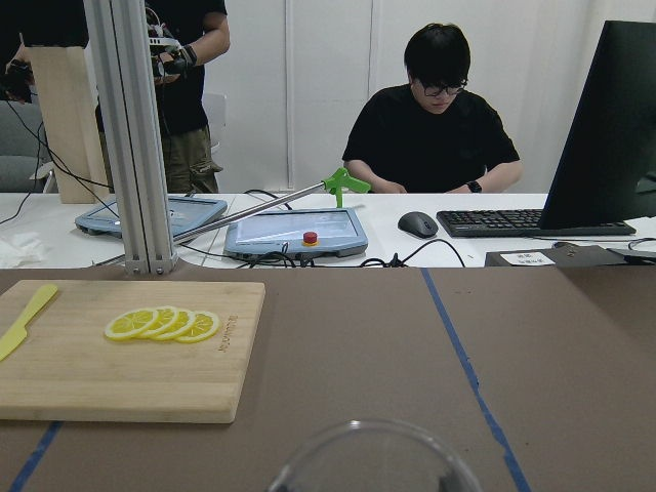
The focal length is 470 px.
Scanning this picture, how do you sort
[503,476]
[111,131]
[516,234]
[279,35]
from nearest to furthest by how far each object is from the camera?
[503,476], [111,131], [516,234], [279,35]

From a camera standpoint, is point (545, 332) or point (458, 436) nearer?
point (458, 436)

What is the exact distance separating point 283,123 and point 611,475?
7.699 feet

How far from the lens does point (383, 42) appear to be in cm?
238.7

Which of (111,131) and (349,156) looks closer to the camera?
(111,131)

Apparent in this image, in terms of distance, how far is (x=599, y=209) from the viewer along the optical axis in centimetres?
79.6

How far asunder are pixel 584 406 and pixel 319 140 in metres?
2.26

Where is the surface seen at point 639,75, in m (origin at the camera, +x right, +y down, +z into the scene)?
(0.448, -0.245, 0.683)

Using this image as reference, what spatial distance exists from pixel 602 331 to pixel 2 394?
2.121ft

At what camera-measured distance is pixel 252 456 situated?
0.40m

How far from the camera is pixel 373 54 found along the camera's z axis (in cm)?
240.8

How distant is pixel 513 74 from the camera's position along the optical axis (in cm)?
249.0

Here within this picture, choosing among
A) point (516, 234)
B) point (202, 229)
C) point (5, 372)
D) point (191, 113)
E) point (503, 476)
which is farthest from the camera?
point (191, 113)

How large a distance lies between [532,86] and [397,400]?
8.099 ft

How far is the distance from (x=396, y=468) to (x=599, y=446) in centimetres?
18.1

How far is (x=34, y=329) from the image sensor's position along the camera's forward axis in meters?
0.53

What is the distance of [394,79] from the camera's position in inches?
96.92

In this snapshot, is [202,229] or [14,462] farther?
[202,229]

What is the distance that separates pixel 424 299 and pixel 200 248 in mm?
566

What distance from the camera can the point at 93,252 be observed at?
1.00m

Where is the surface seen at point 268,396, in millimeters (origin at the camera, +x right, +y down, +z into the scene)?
(-60, 149, 464)

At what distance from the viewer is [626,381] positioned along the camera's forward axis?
1.601 ft

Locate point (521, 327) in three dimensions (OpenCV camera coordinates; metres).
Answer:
(0.234, 0.101, 0.578)
